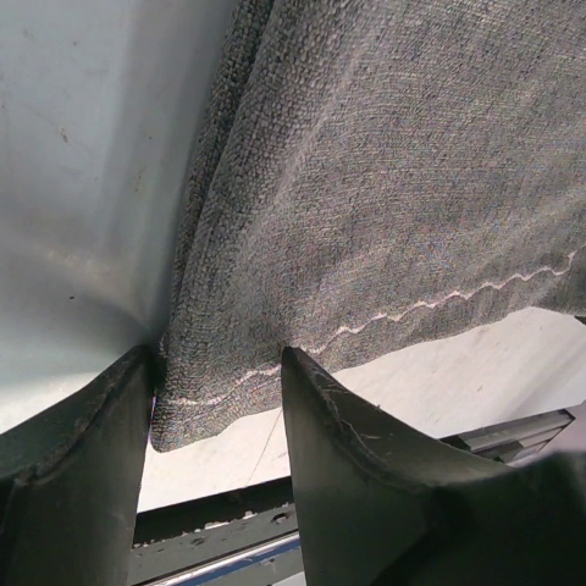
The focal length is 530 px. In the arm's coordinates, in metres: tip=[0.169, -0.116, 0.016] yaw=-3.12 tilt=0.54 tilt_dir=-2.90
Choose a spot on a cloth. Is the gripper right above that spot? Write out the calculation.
Cloth: pixel (437, 133)
Spot straight below the gripper: (209, 357)
Gap right in the picture ~ 0.078 m
Gap up in the picture ~ 0.046 m
Picture right, in the arm's axes = (cos(yaw), sin(yaw)) = (cos(-3.12), sin(-3.12)) = (-1.000, -0.022)
Picture up, in the arm's axes = (-sin(yaw), cos(yaw)) = (0.022, -1.000)
Move = gap right * picture right + gap up * picture up = 0.078 * (-1.000, -0.022) + 0.046 * (0.022, -1.000) = (-0.077, -0.048) m
Target = tip + move = (0.169, -0.116) + (-0.077, -0.048) = (0.092, -0.164) m
Length of the move = sqrt((-0.077)**2 + (-0.048)**2) = 0.091 m
Lined up (within 0.02 m)? 0.091 >= 0.02, so no
